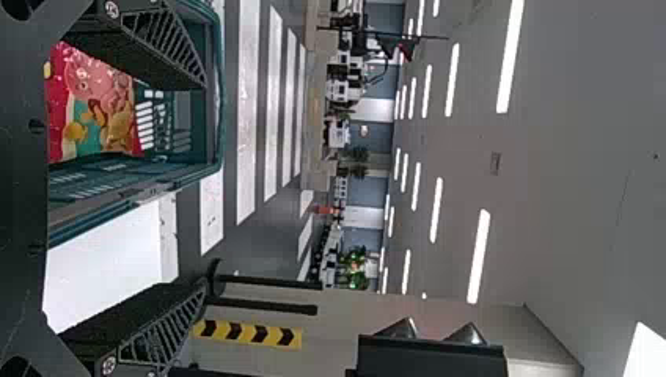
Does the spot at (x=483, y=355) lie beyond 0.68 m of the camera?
Yes
